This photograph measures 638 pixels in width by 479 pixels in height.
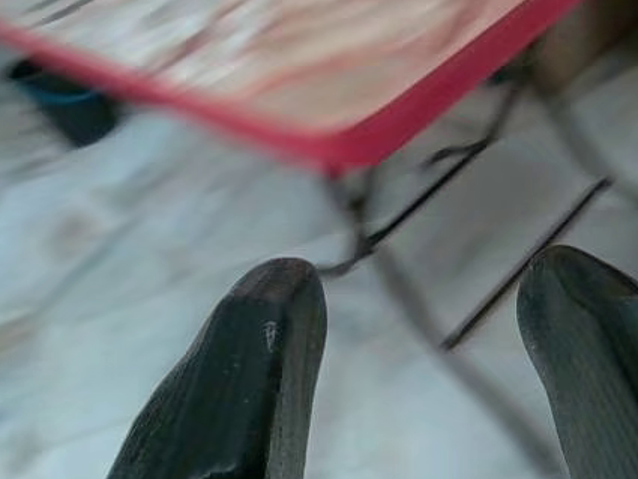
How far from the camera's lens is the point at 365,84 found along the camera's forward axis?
0.660 feet

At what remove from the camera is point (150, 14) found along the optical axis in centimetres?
32.4

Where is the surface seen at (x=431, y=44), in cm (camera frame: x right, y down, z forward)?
(4.0, -6.8, 21.0)

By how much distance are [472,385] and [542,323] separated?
35.85 inches

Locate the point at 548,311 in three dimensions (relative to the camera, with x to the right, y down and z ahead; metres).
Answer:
(0.038, 0.012, 0.097)

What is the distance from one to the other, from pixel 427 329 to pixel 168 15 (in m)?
0.644

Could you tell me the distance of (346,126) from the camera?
7.70 inches

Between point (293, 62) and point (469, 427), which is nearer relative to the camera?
point (293, 62)

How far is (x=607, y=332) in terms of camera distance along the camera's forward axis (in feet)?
0.237

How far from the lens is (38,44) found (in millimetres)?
353

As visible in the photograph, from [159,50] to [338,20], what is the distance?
3.32 inches

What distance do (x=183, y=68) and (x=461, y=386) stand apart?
2.734 ft

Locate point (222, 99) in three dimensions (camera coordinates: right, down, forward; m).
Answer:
(-0.034, -0.050, 0.222)

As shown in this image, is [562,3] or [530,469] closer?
[562,3]

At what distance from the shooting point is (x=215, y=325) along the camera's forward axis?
0.268ft

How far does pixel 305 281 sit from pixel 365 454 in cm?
89.8

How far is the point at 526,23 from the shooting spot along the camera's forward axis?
230 mm

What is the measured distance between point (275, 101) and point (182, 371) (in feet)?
0.489

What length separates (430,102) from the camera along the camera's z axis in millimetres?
213

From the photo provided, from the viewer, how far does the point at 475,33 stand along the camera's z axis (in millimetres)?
216
